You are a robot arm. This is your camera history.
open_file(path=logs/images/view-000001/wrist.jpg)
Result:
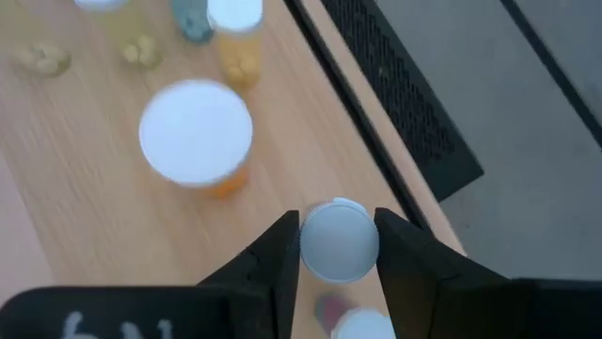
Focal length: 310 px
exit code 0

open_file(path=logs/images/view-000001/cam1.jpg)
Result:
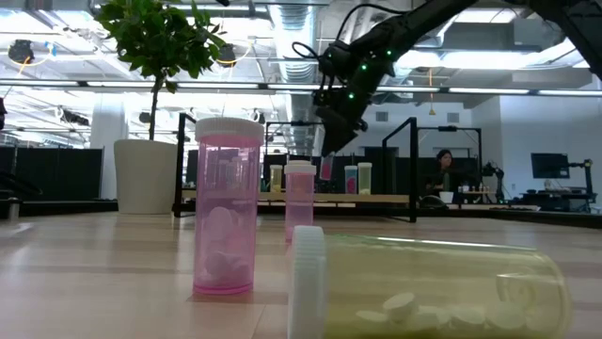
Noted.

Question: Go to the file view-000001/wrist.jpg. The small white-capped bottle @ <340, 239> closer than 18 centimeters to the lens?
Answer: yes

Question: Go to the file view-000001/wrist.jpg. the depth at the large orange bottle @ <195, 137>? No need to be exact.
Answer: 12 centimeters

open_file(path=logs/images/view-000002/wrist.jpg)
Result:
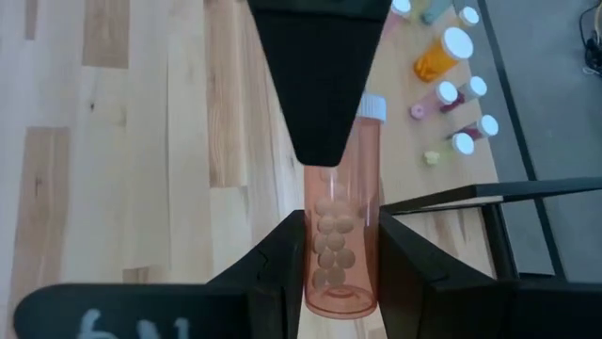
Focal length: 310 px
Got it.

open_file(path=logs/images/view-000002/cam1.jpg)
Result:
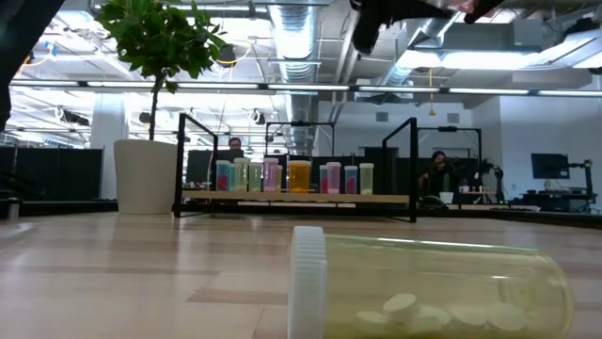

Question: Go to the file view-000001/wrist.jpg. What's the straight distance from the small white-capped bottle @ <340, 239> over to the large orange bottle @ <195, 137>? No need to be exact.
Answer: 7 centimeters

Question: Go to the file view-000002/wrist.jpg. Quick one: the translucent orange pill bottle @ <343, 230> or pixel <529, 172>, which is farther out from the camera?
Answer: pixel <529, 172>

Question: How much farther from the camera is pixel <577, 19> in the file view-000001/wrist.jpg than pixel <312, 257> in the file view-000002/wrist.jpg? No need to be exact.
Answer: 136 centimeters

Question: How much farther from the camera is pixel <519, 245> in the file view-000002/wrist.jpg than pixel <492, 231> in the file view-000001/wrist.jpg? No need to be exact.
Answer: 42 centimeters

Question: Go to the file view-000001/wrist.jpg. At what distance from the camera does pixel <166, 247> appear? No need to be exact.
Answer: 17 centimeters

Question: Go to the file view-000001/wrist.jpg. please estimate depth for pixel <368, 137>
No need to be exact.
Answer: 22 centimeters

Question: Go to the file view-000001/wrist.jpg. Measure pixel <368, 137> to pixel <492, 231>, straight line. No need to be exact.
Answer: 118 centimeters

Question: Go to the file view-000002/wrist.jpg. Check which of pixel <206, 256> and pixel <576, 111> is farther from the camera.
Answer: pixel <576, 111>

